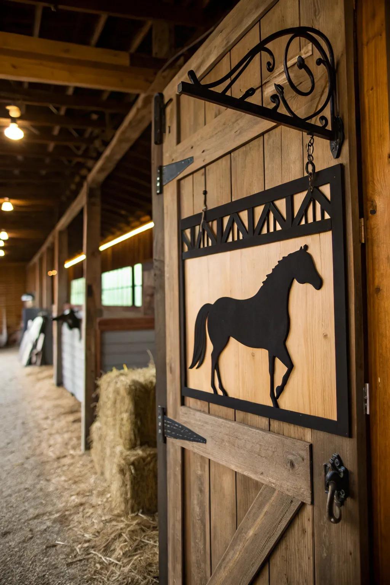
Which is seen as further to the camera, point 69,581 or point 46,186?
point 46,186

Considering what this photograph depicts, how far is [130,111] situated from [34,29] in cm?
91

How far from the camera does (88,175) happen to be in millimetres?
4590

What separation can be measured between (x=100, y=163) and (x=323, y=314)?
3424mm

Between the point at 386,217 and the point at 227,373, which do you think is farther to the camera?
the point at 227,373

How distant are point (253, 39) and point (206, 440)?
1.53 meters

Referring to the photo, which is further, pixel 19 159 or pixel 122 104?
pixel 19 159

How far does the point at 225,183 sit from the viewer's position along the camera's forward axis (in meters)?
1.63

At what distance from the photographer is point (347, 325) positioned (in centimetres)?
114

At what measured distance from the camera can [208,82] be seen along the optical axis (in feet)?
5.79

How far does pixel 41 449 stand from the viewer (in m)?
4.41

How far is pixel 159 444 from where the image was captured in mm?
2031

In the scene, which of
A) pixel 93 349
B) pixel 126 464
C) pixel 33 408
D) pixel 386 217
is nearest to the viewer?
pixel 386 217

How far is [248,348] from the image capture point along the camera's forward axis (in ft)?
4.92

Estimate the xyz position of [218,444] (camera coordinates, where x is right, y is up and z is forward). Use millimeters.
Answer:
(91, -591, 1621)

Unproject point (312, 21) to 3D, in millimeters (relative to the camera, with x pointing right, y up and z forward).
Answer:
(356, 826, 1270)

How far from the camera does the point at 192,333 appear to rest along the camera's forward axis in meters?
1.82

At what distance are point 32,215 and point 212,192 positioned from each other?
24.5 feet

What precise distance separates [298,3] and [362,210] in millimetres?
708

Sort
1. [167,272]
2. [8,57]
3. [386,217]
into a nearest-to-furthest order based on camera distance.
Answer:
[386,217] → [167,272] → [8,57]

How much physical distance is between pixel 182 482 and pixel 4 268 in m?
17.2

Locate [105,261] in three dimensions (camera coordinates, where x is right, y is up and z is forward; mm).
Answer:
(-2407, 843, 11195)

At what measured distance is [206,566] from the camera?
1.69m
